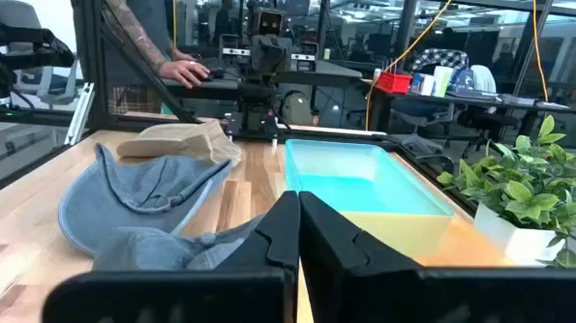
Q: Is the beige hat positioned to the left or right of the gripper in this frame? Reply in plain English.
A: left
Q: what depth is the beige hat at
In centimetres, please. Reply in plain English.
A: It's 53cm away.
